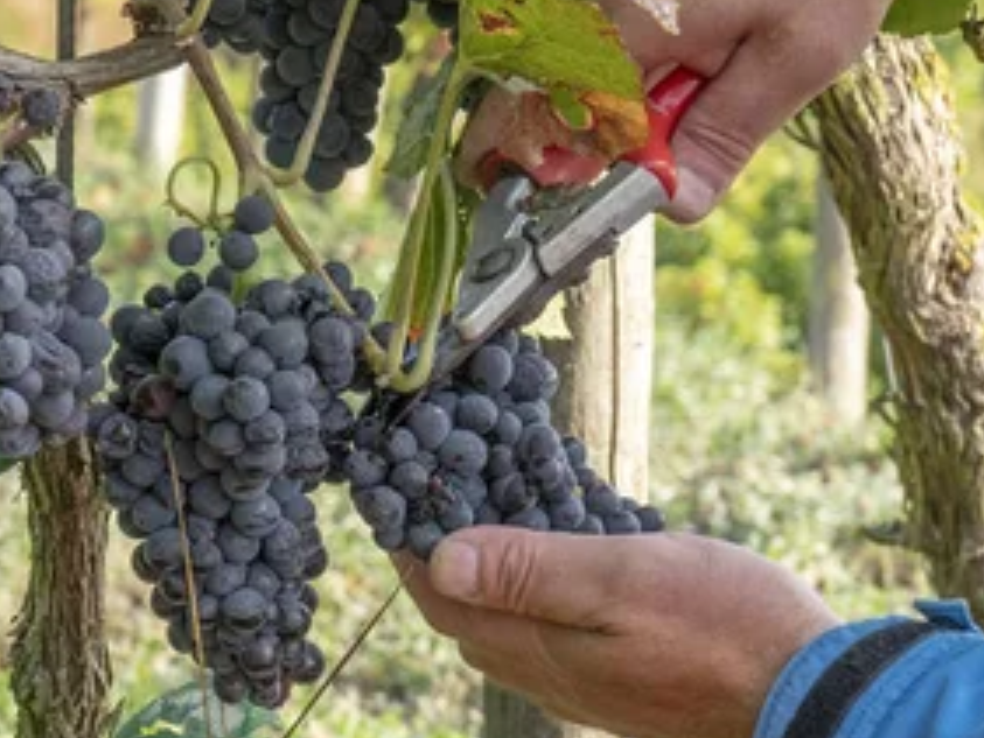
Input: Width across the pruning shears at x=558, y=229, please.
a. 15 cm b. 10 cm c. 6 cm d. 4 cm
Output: d
